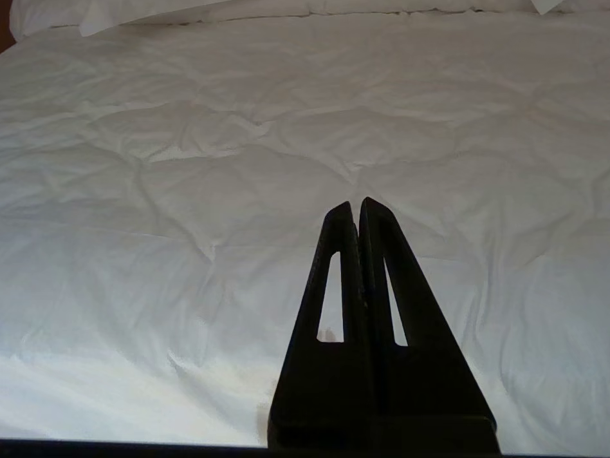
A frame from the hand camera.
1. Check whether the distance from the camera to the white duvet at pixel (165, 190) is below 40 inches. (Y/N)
Y
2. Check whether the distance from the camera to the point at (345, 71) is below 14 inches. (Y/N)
N
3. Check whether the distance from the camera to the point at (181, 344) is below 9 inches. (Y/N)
N
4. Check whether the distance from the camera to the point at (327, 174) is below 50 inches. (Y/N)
Y
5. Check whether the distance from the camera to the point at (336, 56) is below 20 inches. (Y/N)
N
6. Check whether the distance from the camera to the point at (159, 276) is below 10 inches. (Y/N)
N
